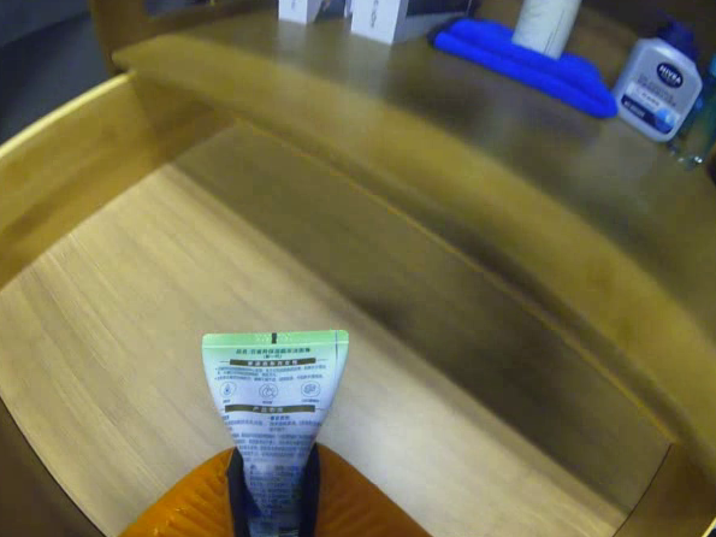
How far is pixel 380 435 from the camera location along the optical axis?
0.605 feet

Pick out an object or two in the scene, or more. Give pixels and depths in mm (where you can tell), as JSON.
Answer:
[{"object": "smooth wooden worktop", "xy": [465, 161], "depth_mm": 159}, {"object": "open wooden drawer", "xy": [80, 330], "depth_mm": 191}, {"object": "flat-ended plastic tube", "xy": [274, 413]}, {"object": "blue cloth", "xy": [525, 65], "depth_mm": 223}]

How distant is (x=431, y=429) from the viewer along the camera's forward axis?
189 millimetres

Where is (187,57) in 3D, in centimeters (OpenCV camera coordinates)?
(-9.7, -15.5, 19.6)

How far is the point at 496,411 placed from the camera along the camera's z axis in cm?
19.8

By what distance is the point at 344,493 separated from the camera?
0.314 ft

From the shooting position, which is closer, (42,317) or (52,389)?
(52,389)

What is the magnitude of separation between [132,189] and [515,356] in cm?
29.3

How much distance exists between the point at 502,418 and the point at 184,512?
174 mm

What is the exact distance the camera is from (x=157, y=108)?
0.233m

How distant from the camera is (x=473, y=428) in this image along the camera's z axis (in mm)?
192

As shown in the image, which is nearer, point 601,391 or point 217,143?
point 601,391

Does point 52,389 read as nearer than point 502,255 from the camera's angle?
No

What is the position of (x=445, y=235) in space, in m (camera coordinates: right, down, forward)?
(0.031, -0.014, 0.137)

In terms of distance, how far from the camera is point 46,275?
207 millimetres

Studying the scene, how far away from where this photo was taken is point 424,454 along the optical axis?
18.1 centimetres

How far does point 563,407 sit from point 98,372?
27.5 centimetres

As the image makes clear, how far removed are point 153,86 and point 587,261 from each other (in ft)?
0.911
